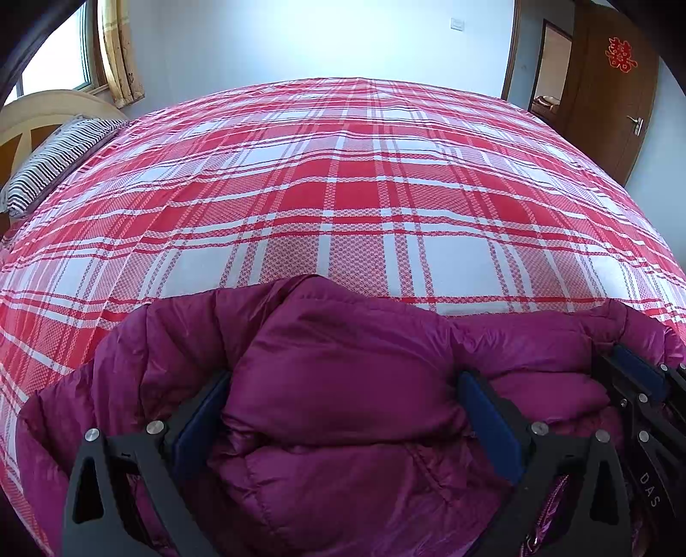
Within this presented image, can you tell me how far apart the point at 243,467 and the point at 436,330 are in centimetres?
9.0

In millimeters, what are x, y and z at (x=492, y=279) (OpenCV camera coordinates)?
(82, -8, 130)

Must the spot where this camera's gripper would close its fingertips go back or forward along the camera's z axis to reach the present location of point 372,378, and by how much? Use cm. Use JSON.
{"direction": "back", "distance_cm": 4.5}

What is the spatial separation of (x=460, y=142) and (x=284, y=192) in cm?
23.8

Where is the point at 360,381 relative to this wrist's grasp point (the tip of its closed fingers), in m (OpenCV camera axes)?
(0.005, -0.006, -0.046)

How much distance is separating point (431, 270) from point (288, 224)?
89 mm

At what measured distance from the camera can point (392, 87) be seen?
0.578m

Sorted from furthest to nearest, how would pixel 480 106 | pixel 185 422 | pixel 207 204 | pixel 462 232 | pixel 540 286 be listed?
pixel 480 106, pixel 207 204, pixel 462 232, pixel 540 286, pixel 185 422

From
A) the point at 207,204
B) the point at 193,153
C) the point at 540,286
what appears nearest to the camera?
the point at 540,286

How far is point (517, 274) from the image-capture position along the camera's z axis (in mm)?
132

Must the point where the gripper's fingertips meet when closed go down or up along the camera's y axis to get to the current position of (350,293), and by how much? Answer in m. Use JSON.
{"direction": "up", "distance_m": 0.035}

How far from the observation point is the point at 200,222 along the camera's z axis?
176mm

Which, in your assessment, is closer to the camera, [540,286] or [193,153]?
[540,286]

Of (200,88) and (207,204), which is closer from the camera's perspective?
(207,204)

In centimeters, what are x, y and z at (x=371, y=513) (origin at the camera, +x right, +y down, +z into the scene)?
(0.8, 7.1, 6.3)

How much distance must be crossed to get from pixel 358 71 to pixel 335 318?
191.0cm

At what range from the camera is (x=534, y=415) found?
8.0 cm

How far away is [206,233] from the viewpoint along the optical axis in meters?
0.166

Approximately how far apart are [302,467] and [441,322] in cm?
7.5

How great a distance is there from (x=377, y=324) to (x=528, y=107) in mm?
4349

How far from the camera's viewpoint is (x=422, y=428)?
3.22 inches

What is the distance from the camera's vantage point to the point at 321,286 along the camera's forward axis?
98mm

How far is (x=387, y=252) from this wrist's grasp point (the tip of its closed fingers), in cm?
6.3

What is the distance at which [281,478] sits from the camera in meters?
0.069

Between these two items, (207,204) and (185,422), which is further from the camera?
(207,204)

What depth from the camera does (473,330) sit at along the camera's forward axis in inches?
4.00

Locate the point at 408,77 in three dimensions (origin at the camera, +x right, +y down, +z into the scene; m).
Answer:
(0.432, -1.473, 1.313)
